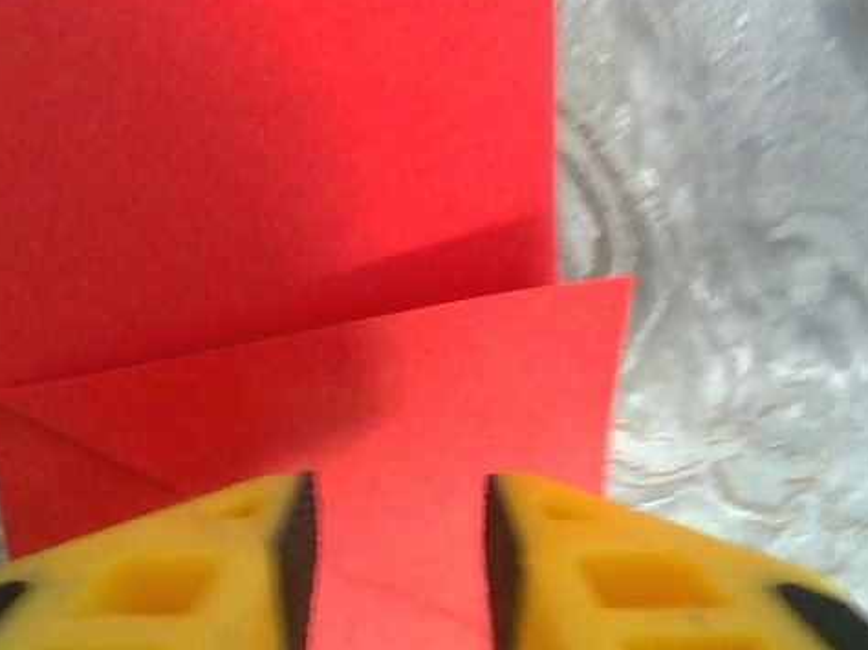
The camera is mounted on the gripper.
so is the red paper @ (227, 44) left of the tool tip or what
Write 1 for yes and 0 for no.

1

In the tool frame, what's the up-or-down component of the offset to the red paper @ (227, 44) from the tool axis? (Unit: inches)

2.1in up

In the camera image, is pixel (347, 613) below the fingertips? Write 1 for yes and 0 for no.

1

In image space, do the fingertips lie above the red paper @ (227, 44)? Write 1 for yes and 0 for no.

0

